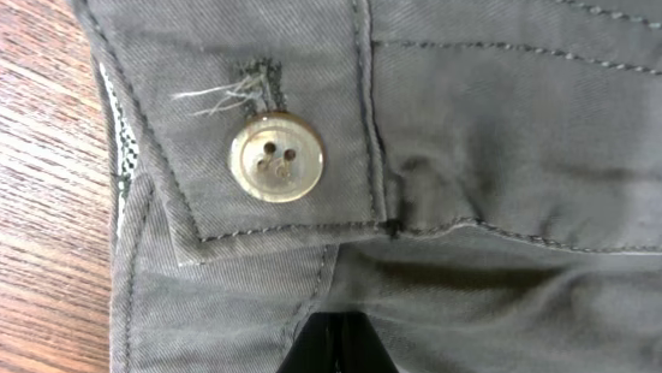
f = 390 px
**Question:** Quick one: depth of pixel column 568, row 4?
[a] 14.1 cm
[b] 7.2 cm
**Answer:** [b] 7.2 cm

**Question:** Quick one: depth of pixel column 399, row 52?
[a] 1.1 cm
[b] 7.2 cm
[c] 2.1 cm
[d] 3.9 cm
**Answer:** [b] 7.2 cm

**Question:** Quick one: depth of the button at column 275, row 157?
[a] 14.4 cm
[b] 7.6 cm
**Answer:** [b] 7.6 cm

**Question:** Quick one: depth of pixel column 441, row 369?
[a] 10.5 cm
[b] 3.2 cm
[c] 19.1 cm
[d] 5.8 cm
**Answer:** [a] 10.5 cm

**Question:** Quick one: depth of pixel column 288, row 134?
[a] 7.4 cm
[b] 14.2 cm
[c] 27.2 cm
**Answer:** [a] 7.4 cm

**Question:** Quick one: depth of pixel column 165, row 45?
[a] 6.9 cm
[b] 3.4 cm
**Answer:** [a] 6.9 cm

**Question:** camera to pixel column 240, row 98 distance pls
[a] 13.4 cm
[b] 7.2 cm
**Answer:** [b] 7.2 cm

